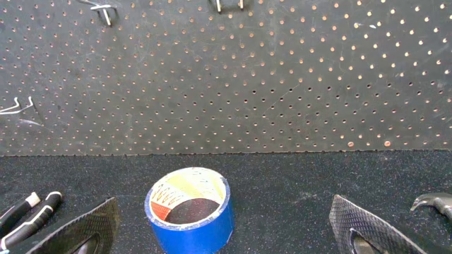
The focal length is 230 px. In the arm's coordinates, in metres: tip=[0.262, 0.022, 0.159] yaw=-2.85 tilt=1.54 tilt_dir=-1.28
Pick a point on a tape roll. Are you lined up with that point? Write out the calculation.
Tape roll: pixel (188, 210)
Where the gripper would land if it went straight down: below the picture
Offset right in the picture: about -0.063 m
Offset up in the picture: about 0.127 m
Picture right, in the arm's axes = (cos(yaw), sin(yaw)) = (cos(-2.85), sin(-2.85)) = (-0.958, -0.287)
Picture up, in the arm's axes = (-sin(yaw), cos(yaw)) = (0.287, -0.958)
Move = offset right * picture right + offset up * picture up = -0.063 * (-0.958, -0.287) + 0.127 * (0.287, -0.958) = (0.097, -0.104) m
Goal = tip + move = (0.262, 0.022) + (0.097, -0.104) = (0.359, -0.082) m
Distance to move = sqrt(0.097^2 + (-0.104)^2) = 0.142 m
Lined up (within 0.02 m)? 0.142 >= 0.02, so no
